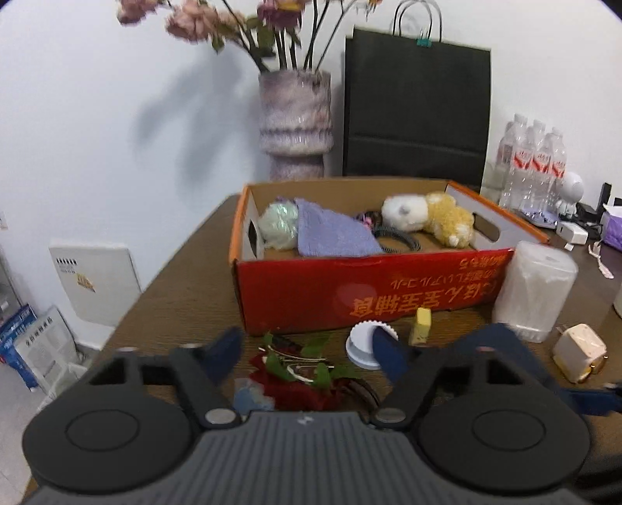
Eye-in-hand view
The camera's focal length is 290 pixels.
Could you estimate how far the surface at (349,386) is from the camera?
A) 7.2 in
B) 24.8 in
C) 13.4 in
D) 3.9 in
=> A
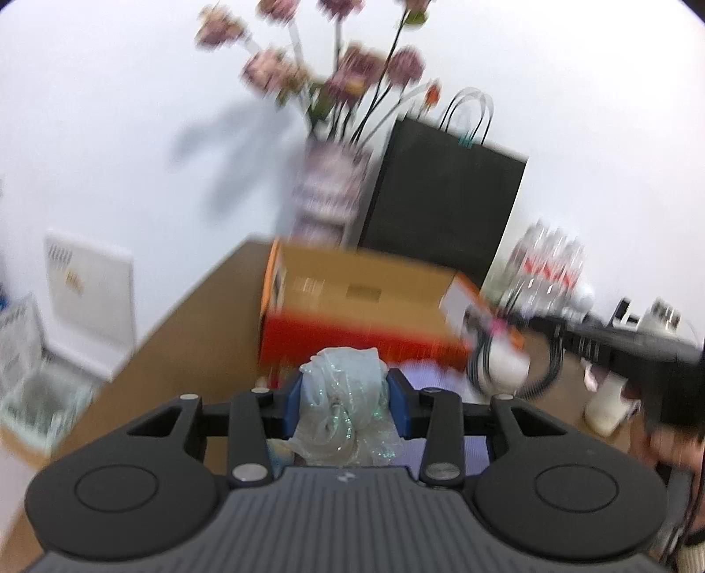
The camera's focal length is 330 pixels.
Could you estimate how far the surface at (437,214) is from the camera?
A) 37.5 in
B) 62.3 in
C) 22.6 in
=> C
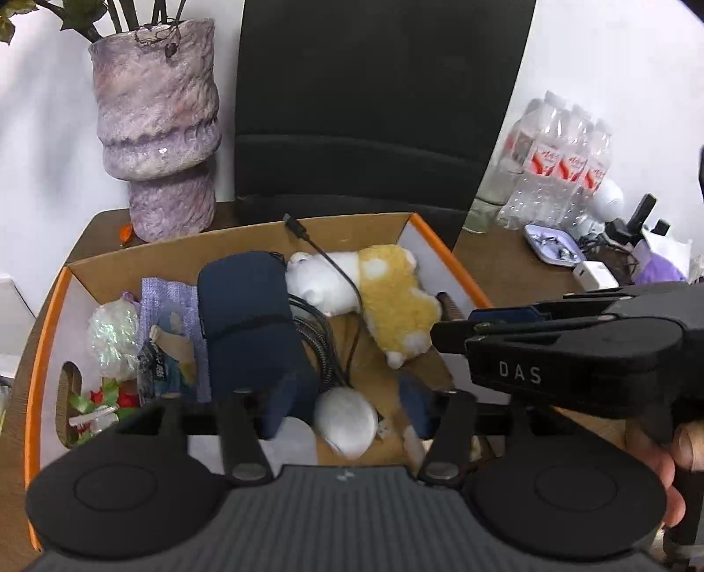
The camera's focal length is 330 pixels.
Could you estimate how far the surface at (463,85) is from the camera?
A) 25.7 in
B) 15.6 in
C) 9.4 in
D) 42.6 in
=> C
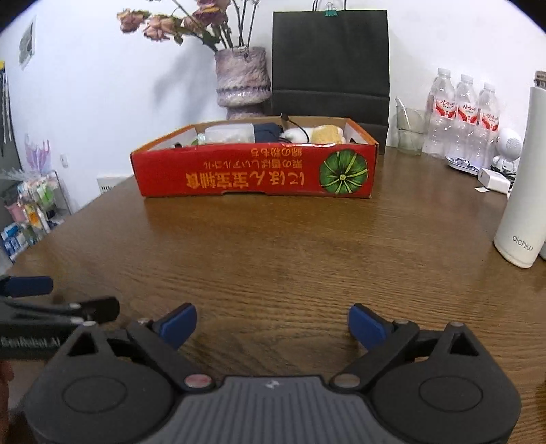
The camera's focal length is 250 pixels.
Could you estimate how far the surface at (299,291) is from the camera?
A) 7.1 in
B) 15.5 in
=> A
